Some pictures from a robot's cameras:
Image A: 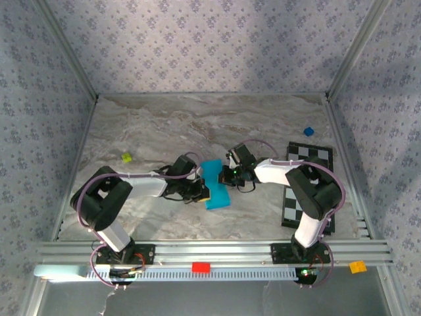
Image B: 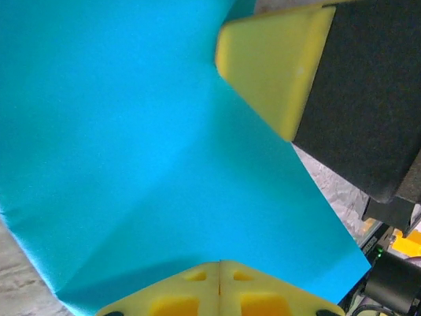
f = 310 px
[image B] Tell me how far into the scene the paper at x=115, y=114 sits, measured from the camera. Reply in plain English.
The paper at x=115, y=114 sits about 86 millimeters away.
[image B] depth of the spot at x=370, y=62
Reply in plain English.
About 71 millimeters.
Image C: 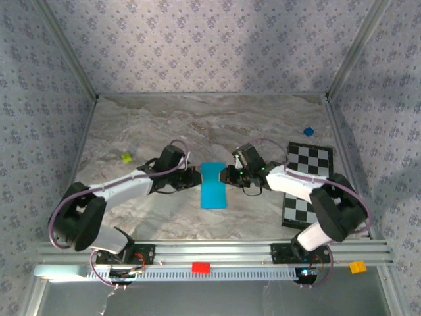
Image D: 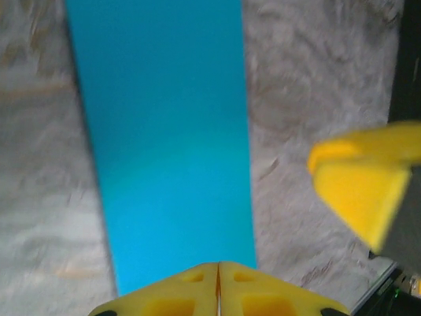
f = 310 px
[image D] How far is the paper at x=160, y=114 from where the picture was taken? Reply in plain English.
It's roughly 153 millimeters from the lens.
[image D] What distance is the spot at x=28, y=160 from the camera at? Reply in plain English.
It's roughly 118 millimeters from the lens.
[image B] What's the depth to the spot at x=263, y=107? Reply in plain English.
Approximately 90 millimeters.
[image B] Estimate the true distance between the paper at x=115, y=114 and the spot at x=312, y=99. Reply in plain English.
Estimated: 54 millimeters.
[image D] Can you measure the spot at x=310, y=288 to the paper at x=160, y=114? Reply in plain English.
roughly 219 millimeters
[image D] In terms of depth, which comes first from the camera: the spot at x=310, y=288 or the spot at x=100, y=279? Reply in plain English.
The closer one is the spot at x=100, y=279.
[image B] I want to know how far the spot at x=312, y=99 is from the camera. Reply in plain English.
Somewhere near 80 millimeters.
